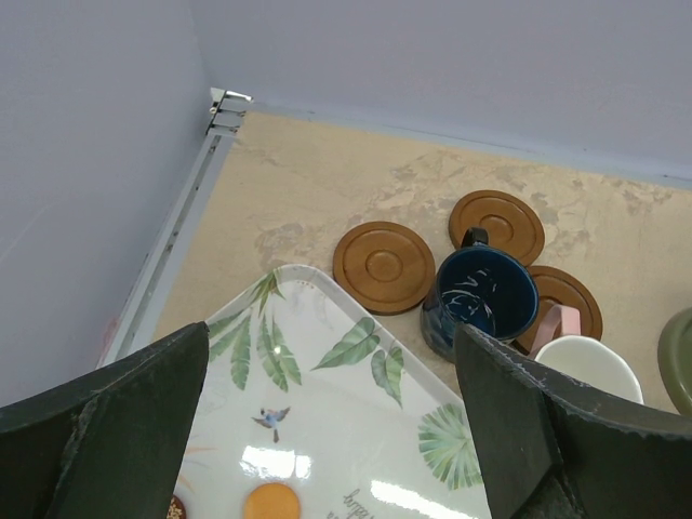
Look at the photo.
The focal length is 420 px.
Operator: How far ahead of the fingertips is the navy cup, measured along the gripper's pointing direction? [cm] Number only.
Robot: 17.1
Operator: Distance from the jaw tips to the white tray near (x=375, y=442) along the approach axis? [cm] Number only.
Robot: 4.6
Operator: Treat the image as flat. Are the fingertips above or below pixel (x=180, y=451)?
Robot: above
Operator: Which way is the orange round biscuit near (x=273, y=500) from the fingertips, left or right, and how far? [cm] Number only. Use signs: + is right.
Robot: -5.6
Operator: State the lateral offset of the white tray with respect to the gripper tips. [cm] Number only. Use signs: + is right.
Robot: 2.8
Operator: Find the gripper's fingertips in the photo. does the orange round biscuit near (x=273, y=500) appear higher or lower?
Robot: lower
